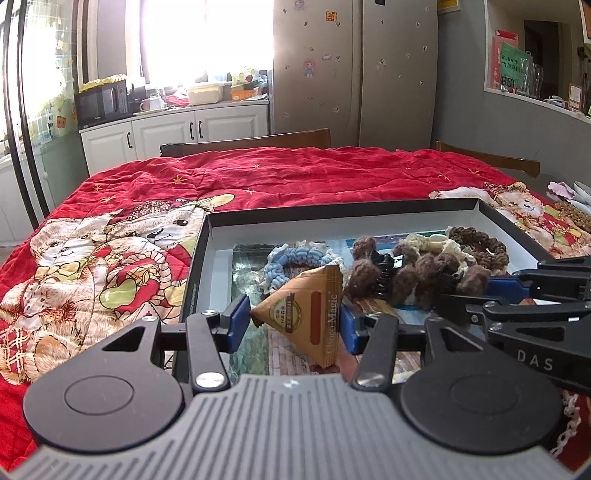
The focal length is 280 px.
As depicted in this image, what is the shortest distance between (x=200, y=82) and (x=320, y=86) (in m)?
1.076

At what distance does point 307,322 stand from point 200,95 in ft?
5.903

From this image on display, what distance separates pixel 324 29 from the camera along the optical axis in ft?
3.455

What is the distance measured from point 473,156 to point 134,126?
183.2 cm

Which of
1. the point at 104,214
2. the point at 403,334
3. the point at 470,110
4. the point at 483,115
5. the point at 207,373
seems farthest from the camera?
the point at 470,110

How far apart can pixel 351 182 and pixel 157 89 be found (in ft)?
6.121

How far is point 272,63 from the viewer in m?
1.126

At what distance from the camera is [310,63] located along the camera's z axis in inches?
45.02

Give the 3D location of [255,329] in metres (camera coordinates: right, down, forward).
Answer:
(-0.024, 0.063, 0.173)

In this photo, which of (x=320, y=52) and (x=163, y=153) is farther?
(x=320, y=52)

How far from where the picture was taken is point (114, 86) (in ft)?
4.347

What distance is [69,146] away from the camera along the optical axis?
1.444 m

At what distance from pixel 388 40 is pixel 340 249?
1.397 meters

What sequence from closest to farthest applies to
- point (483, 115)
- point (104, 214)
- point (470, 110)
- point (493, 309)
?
point (493, 309) < point (104, 214) < point (483, 115) < point (470, 110)

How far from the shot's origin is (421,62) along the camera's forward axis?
1.163 meters

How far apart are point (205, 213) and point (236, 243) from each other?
0.367 feet

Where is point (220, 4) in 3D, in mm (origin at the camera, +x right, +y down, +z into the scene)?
(-542, -1735, 1481)

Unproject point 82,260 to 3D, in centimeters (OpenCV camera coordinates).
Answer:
(-23.4, 2.8, 24.1)

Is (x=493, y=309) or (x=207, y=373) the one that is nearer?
(x=207, y=373)

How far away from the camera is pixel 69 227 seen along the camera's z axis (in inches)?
11.79

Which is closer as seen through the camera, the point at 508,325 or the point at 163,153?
the point at 508,325

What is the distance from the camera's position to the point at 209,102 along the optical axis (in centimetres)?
159.0

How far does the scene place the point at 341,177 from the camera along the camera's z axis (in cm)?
42.8
